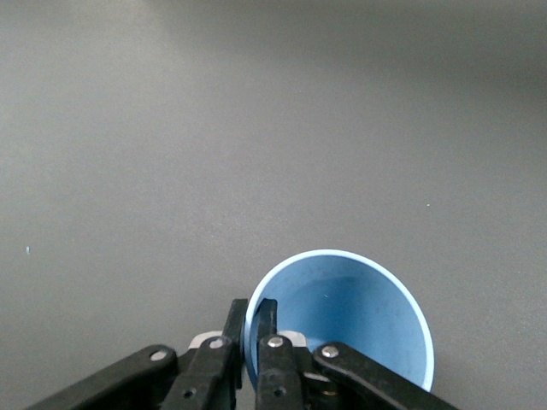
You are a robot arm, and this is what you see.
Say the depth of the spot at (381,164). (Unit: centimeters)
28.1 cm
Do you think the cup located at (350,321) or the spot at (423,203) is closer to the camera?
The cup located at (350,321)
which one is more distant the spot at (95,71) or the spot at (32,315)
The spot at (95,71)
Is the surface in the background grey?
Yes, it's grey.
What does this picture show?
A black gripper is at the rim of a light blue cup, with a plain grey surface filling the rest of the view.
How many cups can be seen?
There is one cup.
